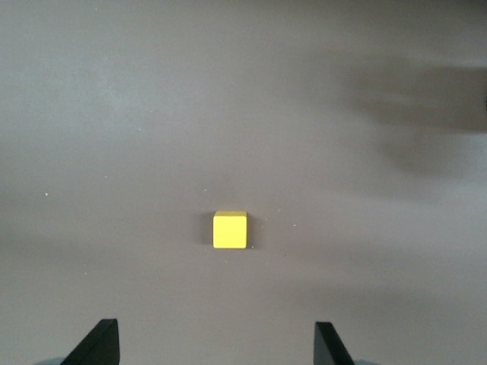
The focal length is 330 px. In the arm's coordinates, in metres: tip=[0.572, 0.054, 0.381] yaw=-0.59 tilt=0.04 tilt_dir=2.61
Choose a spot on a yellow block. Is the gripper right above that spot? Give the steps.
Yellow block: at (228, 223)
Where the gripper would land: (241, 221)
Gap right in the image ~ -0.018 m
Gap up in the image ~ -0.004 m
Image right, in the arm's axes = (cos(yaw), sin(yaw)) = (cos(-0.59), sin(-0.59)) = (0.831, -0.556)
Image up, in the arm's axes = (-sin(yaw), cos(yaw)) = (0.556, 0.831)
Move = gap right * image right + gap up * image up = -0.018 * (0.831, -0.556) + (-0.004) * (0.556, 0.831) = (-0.017, 0.007) m
Goal = tip + move = (0.572, 0.054) + (-0.017, 0.007) = (0.555, 0.061) m
Distance to move = sqrt((-0.017)**2 + 0.007**2) = 0.018 m
Lined up (within 0.02 m)? 0.018 < 0.02, so yes
